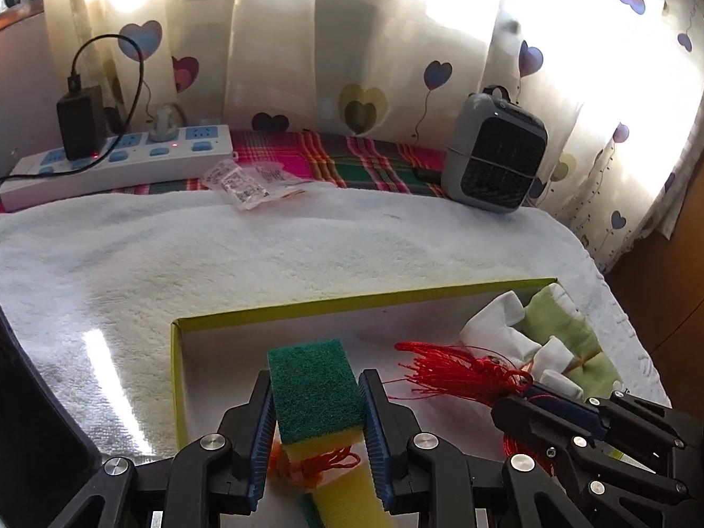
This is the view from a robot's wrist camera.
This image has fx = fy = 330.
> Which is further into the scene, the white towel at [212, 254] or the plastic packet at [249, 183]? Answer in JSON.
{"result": "plastic packet"}
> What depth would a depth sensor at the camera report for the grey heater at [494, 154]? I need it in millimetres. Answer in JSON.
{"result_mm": 286}
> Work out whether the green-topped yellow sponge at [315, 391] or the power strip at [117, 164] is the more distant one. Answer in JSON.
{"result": "power strip"}
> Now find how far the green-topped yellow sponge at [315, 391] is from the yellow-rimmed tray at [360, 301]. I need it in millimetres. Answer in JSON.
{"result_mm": 69}
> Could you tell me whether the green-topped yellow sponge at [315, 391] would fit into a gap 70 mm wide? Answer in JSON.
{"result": true}
